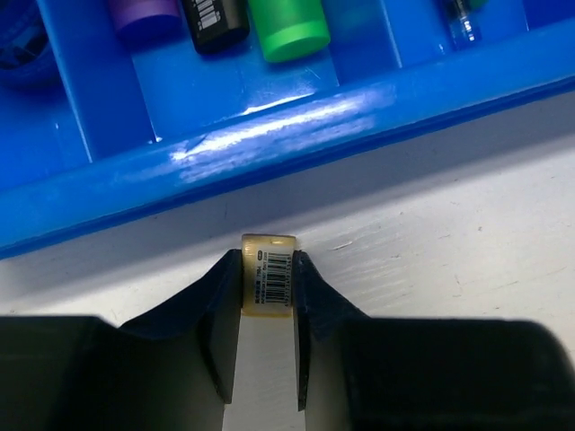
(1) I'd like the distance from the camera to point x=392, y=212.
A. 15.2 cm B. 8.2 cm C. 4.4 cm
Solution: A
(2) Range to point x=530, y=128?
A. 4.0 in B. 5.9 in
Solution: B
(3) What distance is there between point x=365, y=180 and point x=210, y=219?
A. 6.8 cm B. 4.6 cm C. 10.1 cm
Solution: A
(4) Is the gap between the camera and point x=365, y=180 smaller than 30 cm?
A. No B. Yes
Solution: B
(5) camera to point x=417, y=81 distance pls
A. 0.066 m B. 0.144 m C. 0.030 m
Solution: A
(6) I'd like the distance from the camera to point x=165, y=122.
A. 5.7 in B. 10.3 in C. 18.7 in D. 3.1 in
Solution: A
